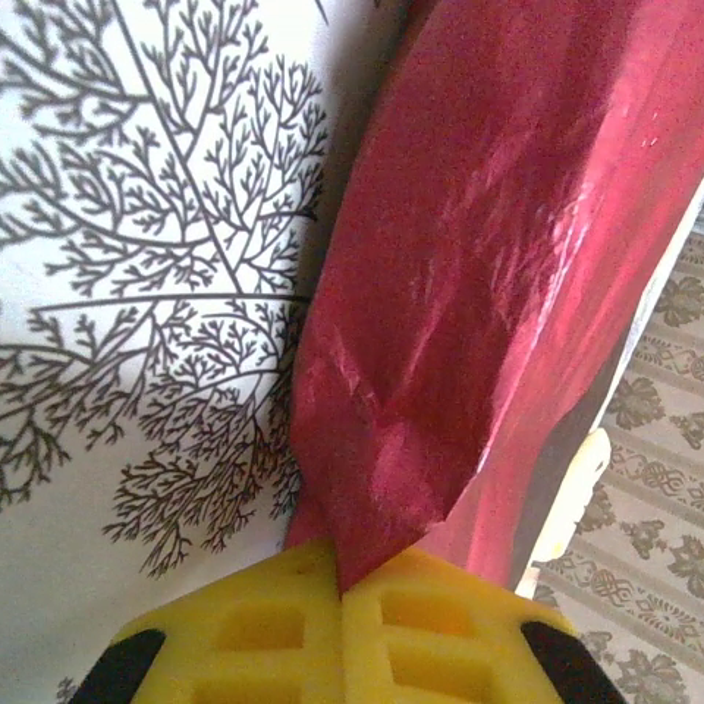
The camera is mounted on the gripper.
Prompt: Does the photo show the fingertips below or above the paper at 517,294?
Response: below

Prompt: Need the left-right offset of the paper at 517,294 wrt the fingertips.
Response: 2.0 cm to the right

